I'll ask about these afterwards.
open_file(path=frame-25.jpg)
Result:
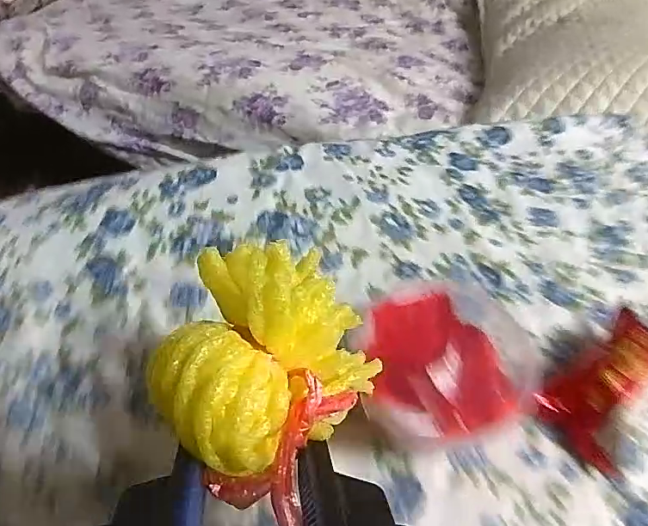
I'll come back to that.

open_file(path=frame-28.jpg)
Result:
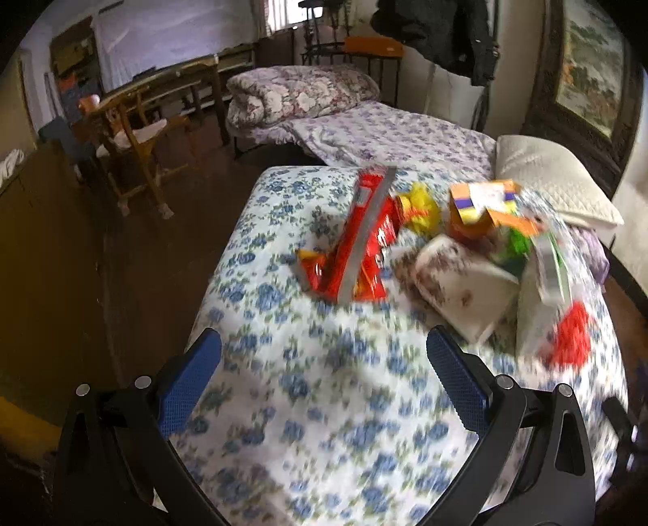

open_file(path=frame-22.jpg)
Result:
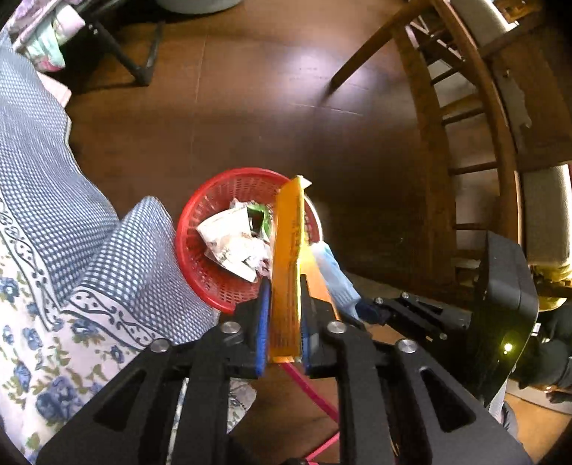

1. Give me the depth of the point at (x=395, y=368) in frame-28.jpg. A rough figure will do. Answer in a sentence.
I'd estimate 16 centimetres.
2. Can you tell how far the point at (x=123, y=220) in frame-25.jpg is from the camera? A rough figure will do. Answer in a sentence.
The point at (x=123, y=220) in frame-25.jpg sits about 21 centimetres away.
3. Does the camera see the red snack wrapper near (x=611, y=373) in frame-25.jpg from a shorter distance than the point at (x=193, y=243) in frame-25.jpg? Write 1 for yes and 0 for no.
1
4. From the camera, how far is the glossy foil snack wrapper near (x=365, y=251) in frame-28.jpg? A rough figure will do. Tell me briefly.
16 centimetres, roughly.
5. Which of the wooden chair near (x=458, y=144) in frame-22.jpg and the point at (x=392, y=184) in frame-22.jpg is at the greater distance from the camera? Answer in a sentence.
I'd go with the point at (x=392, y=184) in frame-22.jpg.
